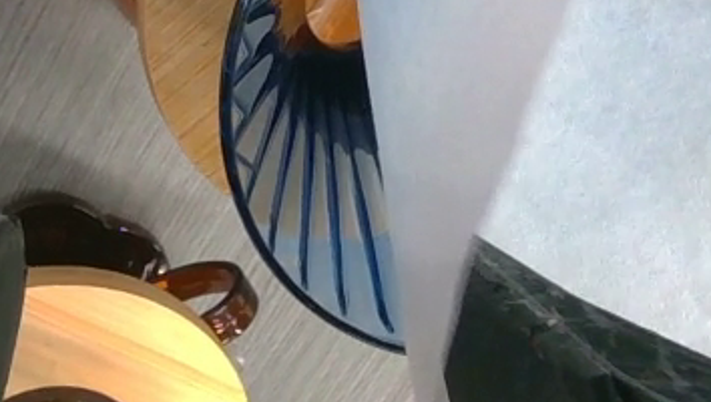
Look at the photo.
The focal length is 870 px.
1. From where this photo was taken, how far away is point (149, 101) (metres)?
About 0.31 m from the camera.
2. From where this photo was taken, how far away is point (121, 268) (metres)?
About 0.31 m from the camera.
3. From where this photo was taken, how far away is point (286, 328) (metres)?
About 0.38 m from the camera.
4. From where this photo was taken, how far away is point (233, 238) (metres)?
About 0.35 m from the camera.
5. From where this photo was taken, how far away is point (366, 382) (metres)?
About 0.40 m from the camera.
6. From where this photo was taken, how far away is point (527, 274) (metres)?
About 0.12 m from the camera.
